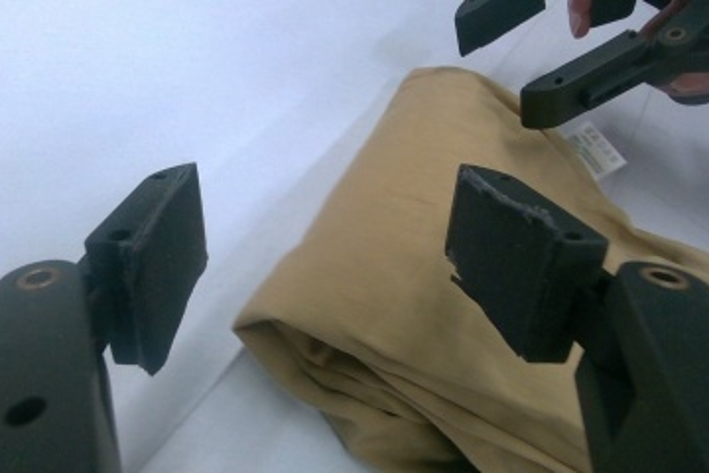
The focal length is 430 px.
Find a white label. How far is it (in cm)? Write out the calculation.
Location: (597, 150)
Endpoints: (577, 126), (611, 172)
Size in the image = sqrt((611 - 577)**2 + (172 - 126)**2) = 57 px
True size ~ 2.6 cm
Distance = focal length * true size / size in the image = 430 * 2.6 / 57 = 19.6 cm
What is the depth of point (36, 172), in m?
0.154
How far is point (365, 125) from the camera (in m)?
0.211
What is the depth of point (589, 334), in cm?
7.3
